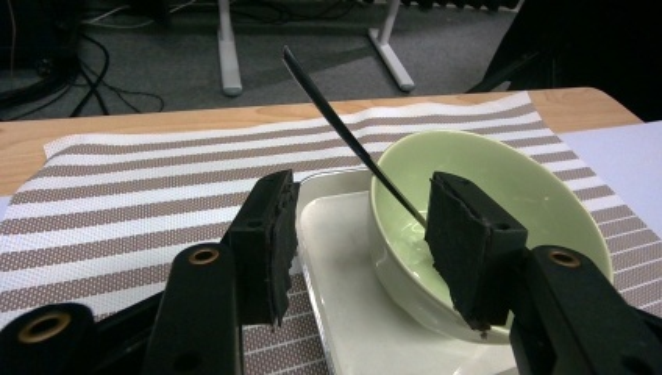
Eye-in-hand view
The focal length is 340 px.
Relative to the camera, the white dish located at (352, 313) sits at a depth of 19 centimeters.
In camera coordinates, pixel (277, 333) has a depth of 18 centimeters.
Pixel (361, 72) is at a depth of 147 centimeters.
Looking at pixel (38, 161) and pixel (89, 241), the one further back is pixel (38, 161).
